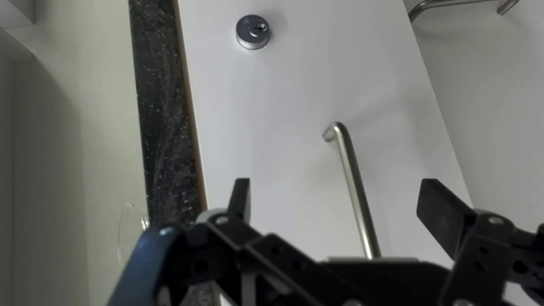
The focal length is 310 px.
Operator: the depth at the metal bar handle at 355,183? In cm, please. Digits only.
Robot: 15.6
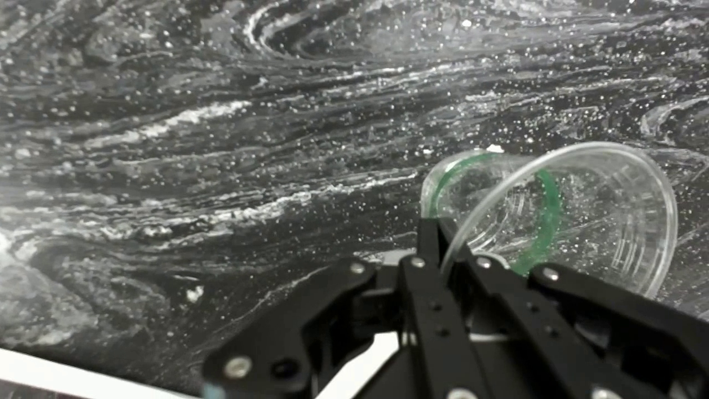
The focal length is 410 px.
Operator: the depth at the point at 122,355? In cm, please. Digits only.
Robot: 25.4
